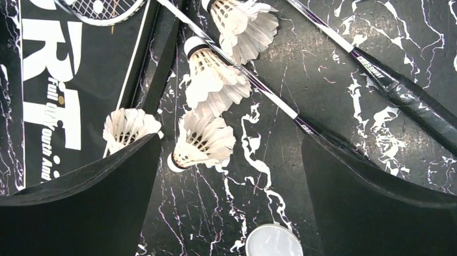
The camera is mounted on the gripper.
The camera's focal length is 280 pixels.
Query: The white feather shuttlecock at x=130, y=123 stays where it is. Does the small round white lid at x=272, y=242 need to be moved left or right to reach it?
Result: left
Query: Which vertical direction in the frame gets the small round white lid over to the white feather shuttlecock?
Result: up
